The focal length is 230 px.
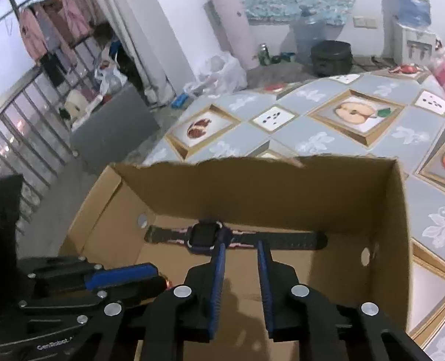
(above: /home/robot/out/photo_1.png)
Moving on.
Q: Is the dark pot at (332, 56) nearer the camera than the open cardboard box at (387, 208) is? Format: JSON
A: {"result": false}
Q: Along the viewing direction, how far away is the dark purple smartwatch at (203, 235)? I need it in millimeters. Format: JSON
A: {"result_mm": 251}
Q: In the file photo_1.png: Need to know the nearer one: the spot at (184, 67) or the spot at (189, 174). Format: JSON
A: {"result": "spot at (189, 174)"}
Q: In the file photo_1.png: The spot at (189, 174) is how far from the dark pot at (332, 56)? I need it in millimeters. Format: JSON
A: {"result_mm": 1382}
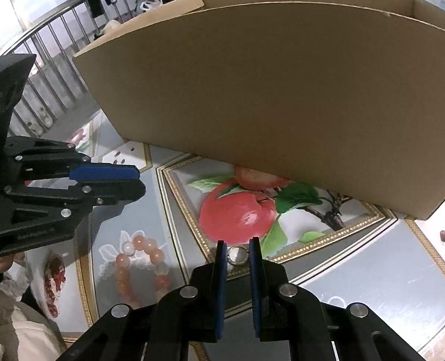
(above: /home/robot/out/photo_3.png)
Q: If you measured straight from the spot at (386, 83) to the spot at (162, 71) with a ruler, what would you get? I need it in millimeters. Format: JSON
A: {"result_mm": 116}
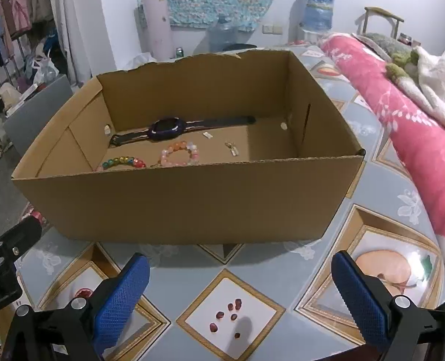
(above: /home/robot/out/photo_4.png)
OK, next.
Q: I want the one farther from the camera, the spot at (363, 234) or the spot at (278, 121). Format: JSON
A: {"result": "spot at (278, 121)"}
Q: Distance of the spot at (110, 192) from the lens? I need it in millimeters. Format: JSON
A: {"result_mm": 143}
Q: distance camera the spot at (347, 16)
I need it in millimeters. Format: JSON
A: {"result_mm": 1336}
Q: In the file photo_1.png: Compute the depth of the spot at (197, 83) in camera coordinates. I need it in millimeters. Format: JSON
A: {"result_mm": 1575}
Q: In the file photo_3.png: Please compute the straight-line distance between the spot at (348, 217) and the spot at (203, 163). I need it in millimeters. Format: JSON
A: {"result_mm": 116}
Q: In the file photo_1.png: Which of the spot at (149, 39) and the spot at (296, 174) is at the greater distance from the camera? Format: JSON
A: {"result": "spot at (149, 39)"}
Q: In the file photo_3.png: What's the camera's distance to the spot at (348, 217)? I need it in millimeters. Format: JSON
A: {"result_mm": 122}
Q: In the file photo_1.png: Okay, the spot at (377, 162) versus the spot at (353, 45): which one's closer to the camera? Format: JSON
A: {"result": "spot at (377, 162)"}
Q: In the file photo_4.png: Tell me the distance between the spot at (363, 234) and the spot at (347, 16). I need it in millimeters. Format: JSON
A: {"result_mm": 2085}
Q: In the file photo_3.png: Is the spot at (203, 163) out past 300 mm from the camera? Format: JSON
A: {"result": false}
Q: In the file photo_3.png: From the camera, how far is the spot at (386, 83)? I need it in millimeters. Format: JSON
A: {"result_mm": 62}
